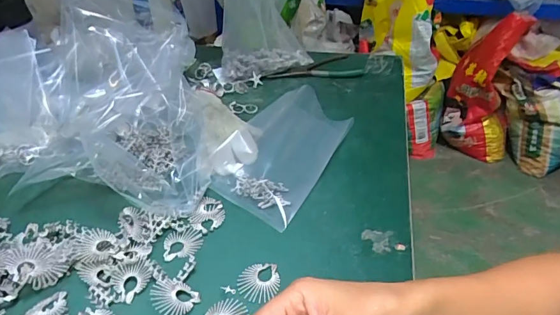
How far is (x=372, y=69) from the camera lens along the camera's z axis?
755 millimetres

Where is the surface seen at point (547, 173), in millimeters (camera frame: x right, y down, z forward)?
(1084, 66, 1631)

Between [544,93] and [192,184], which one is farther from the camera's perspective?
[544,93]

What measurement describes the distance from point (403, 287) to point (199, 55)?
2.080ft

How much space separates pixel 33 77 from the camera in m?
0.576

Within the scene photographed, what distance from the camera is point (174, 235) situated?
0.447m

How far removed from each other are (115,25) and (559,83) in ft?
5.358

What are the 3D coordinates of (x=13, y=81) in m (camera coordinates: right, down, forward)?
(-0.387, -0.110, 0.592)

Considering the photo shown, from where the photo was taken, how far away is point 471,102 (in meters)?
1.633

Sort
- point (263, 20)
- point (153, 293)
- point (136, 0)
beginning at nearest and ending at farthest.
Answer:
point (153, 293) → point (136, 0) → point (263, 20)

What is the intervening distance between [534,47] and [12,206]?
1844 millimetres

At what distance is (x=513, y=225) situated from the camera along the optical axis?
4.765ft

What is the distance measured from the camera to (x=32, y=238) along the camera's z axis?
1.402 ft

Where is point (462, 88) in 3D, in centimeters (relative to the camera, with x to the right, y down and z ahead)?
(73.3, -27.6, 162.0)

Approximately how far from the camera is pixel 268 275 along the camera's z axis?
0.404 metres

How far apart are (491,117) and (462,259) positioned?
0.676 metres

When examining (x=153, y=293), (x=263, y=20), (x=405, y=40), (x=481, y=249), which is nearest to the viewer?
(x=153, y=293)

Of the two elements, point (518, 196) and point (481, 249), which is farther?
point (518, 196)

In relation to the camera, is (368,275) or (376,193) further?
(376,193)

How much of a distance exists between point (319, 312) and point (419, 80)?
4.920 ft

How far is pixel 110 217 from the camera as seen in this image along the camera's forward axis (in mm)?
471

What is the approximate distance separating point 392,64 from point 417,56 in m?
0.874

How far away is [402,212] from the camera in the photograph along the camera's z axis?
0.467 m
